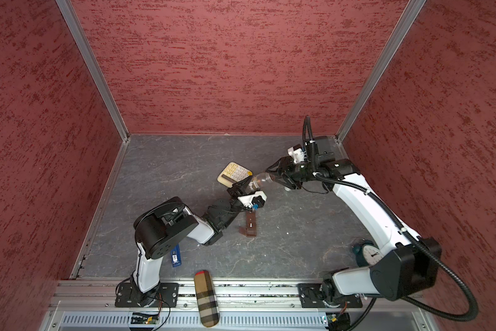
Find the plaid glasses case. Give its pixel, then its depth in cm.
(206, 297), 72.6 cm
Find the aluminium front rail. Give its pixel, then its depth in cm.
(205, 313), 70.5 cm
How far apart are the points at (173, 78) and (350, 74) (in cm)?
77.9
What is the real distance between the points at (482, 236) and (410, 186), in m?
0.245
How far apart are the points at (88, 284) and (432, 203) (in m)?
1.189
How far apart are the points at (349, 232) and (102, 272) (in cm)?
95.0
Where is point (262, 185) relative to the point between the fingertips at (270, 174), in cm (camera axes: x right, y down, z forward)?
-2.9, 3.9, 0.0
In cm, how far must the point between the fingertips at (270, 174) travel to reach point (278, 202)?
24.2
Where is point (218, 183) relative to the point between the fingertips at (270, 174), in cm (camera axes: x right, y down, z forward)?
-18.9, 6.1, 24.3
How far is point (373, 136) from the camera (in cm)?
100.8
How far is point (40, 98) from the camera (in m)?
0.698
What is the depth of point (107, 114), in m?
1.113
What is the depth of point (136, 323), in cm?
73.3
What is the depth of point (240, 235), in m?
0.886
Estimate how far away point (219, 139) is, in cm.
123.3
